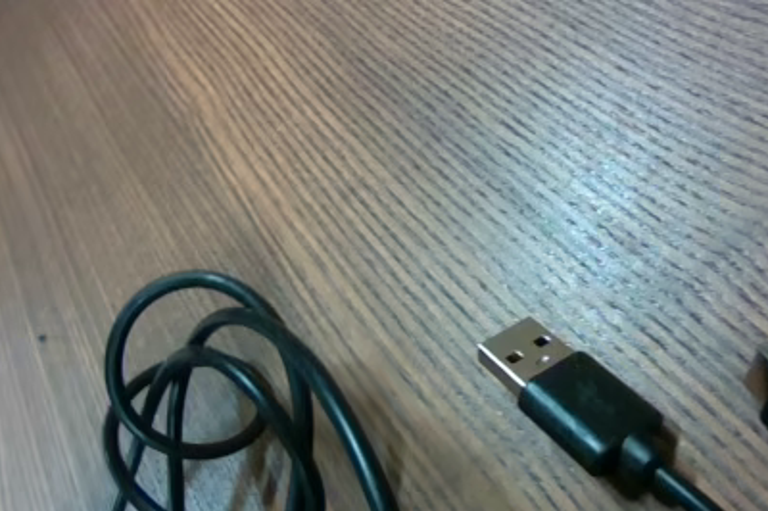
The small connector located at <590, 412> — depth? about 99 mm
